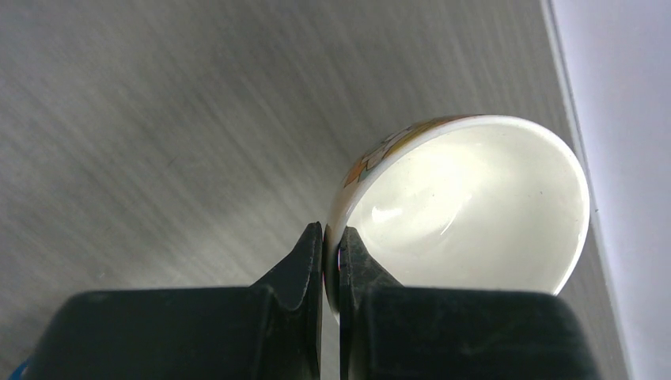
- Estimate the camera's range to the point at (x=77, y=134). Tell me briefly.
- The point at (x=77, y=134) is at a depth of 177 mm.
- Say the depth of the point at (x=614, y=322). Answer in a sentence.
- From where the picture was taken, the point at (x=614, y=322) is about 440 mm away.
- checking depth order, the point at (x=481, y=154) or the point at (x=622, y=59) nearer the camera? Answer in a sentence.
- Depth-wise, of the point at (x=481, y=154) and the point at (x=622, y=59), the nearer is the point at (x=481, y=154).
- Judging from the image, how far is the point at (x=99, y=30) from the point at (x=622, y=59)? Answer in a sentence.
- The 3D distance between the point at (x=99, y=30) and the point at (x=622, y=59) comes to 345 mm.
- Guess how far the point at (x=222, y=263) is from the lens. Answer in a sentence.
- The point at (x=222, y=263) has a depth from the camera of 227 mm.
